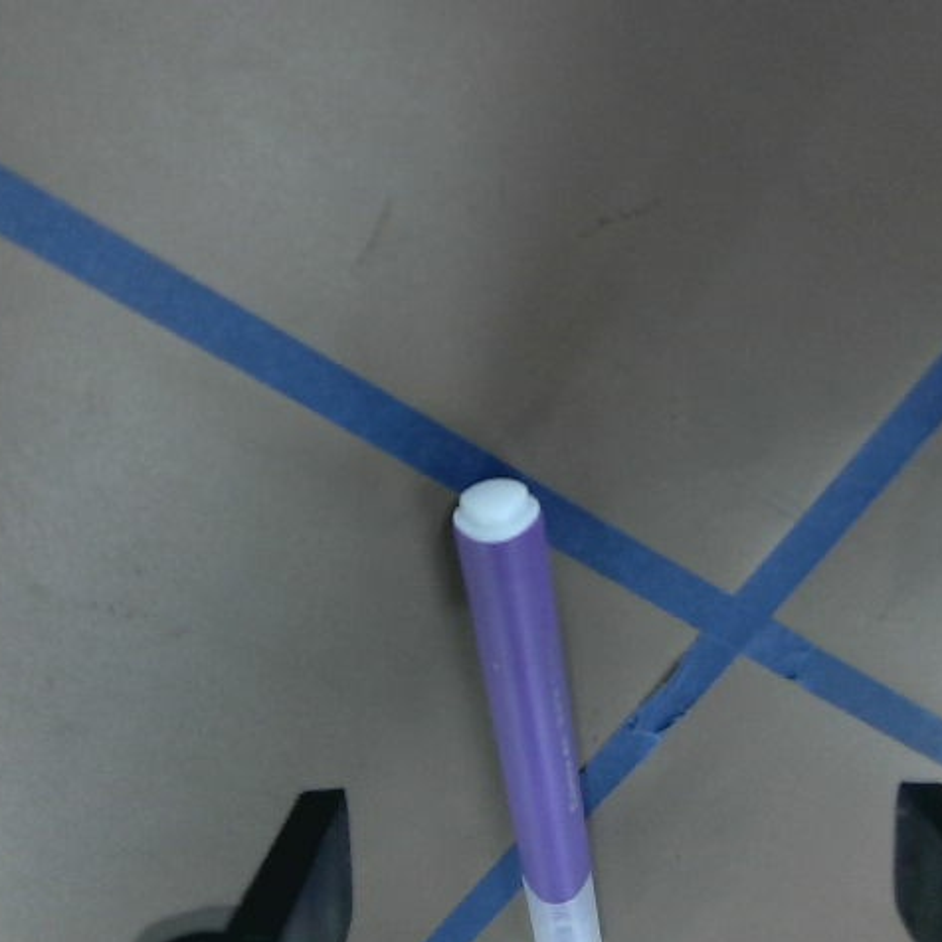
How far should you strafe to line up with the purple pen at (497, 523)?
About 2.1 cm to the left, I think.
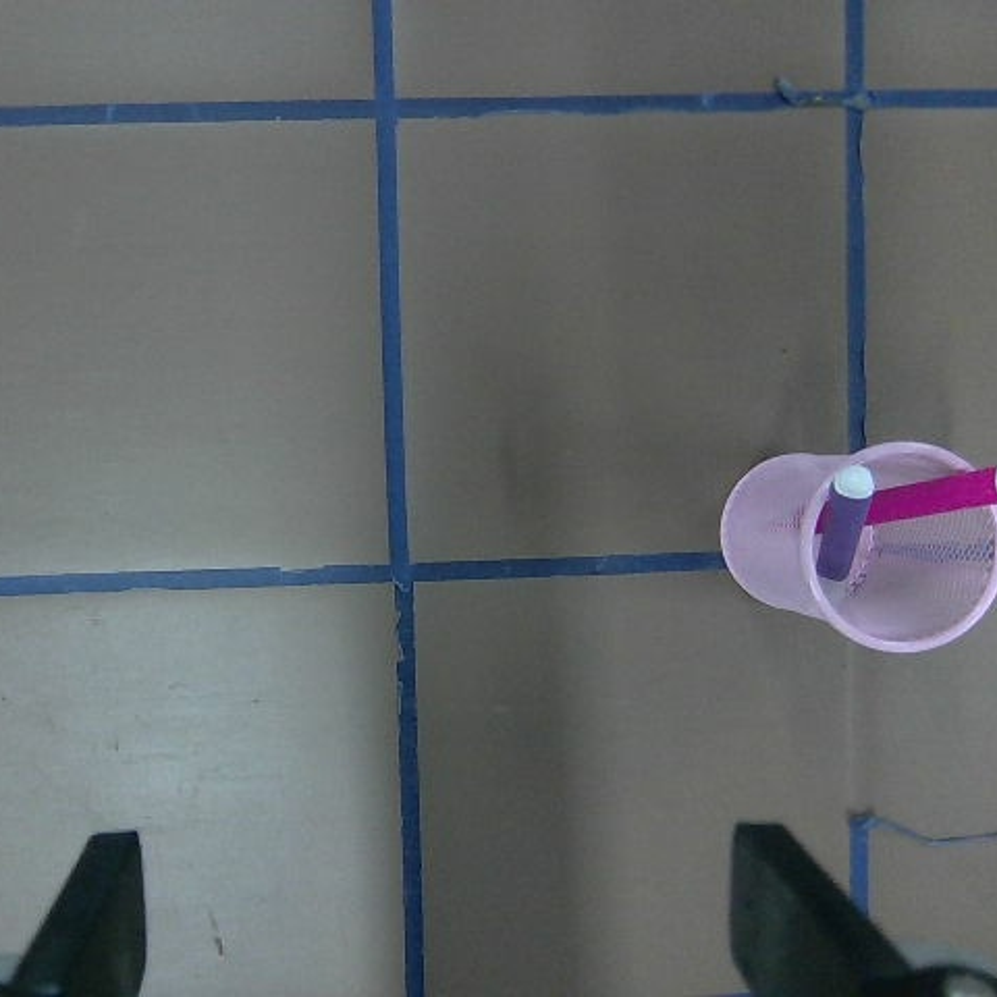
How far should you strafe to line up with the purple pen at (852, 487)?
About 19.0 cm to the right, I think.
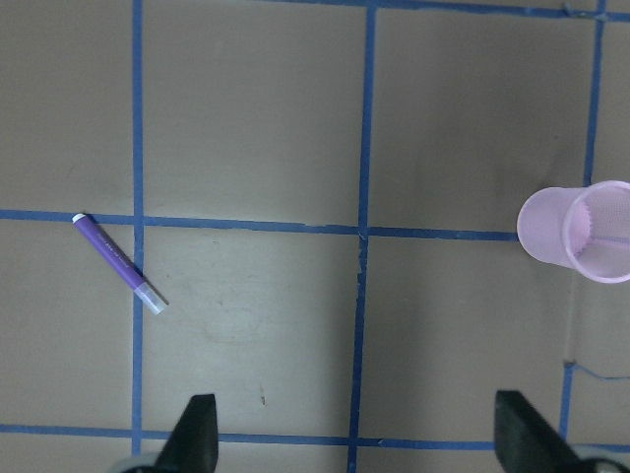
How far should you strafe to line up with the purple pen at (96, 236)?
About 24.7 cm to the left, I think.
